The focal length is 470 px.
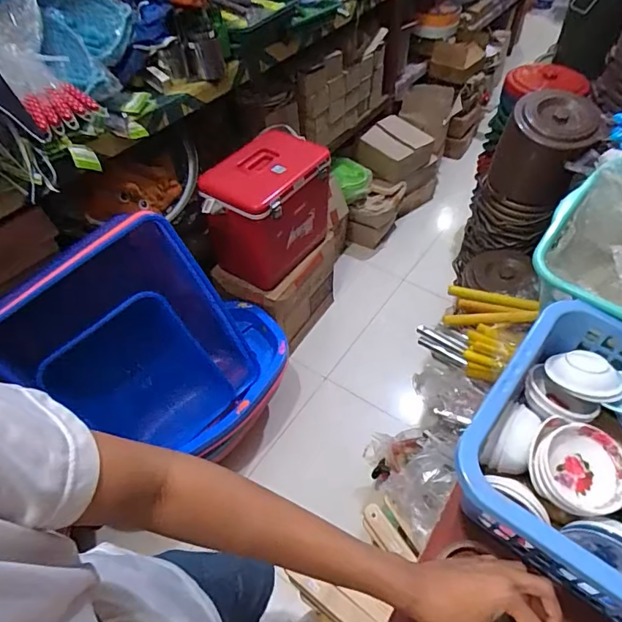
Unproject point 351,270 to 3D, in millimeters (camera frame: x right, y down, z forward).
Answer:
(186, -186, 2129)

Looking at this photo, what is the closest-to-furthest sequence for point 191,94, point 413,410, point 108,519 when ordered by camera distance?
1. point 108,519
2. point 191,94
3. point 413,410

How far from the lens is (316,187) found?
1.45 m

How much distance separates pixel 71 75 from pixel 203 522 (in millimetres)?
1049

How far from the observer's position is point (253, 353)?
1.44 metres

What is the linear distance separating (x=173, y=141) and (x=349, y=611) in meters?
1.12

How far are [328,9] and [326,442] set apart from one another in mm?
1386

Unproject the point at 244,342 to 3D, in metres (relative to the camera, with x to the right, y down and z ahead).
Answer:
(-0.198, 0.093, 1.398)

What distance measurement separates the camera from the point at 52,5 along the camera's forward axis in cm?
111.2

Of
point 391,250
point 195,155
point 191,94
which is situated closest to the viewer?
point 191,94

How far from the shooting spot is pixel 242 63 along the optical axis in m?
1.32

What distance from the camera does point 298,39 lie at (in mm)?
1447

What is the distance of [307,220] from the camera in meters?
1.45

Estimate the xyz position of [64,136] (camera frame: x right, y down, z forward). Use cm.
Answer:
(-50.3, -35.7, 96.4)

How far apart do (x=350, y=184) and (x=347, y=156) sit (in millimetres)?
164

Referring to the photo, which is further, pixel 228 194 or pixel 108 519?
pixel 228 194

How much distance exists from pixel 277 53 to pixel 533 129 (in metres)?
0.77

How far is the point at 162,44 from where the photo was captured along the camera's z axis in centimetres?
114.3

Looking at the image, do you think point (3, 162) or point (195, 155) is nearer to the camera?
point (3, 162)

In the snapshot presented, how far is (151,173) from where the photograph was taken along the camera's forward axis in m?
1.25

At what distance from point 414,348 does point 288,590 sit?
1.37m

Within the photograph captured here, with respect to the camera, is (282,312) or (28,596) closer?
(28,596)

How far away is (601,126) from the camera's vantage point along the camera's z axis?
109.6 cm
